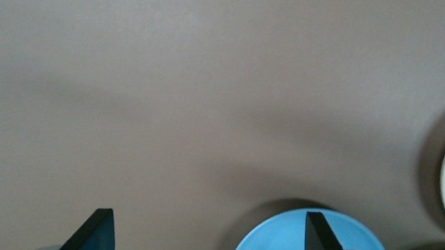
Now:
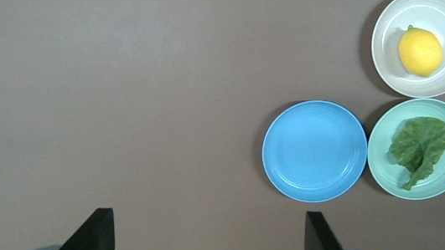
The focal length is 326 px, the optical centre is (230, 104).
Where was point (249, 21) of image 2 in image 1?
[270, 58]
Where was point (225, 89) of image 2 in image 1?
[202, 149]
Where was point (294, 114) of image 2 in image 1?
[294, 219]
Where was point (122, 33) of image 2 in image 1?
[71, 17]
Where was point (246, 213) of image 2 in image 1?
out of view
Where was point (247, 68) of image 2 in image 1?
[246, 128]
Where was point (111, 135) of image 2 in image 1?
[10, 163]
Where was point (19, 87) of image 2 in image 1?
out of view
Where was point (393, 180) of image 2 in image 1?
out of view
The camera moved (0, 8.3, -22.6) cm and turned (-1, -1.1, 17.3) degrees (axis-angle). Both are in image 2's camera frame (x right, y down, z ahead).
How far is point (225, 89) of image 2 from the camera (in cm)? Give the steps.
Match in image 1: (202, 149)
Lens distortion: small
Corrected for the turn = (202, 149) rotated by (1, 1.1, -17.3) degrees = (222, 149)
Disparity in y = 149 - 89 = 60 px
Pixels from centre = 149 - 104 = 45 px
Depth = (focal length · move down - pixels from centre · move ahead) / disparity = (326 · 8.3 - 45 · (-22.6)) / 60 = (2705.8 - (-1017)) / 60 = 3722.8 / 60 = 62.0 cm
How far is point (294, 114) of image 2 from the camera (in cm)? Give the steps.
Match in image 1: (294, 219)
Lens distortion: small
Corrected for the turn = (294, 219) rotated by (1, 1.1, -17.3) degrees = (331, 188)
Disparity in y = 188 - 114 = 74 px
Pixels from centre = 188 - 104 = 84 px
Depth = (focal length · move down - pixels from centre · move ahead) / disparity = (326 · 8.3 - 84 · (-22.6)) / 74 = (2705.8 - (-1898.4)) / 74 = 4604.2 / 74 = 62.2 cm
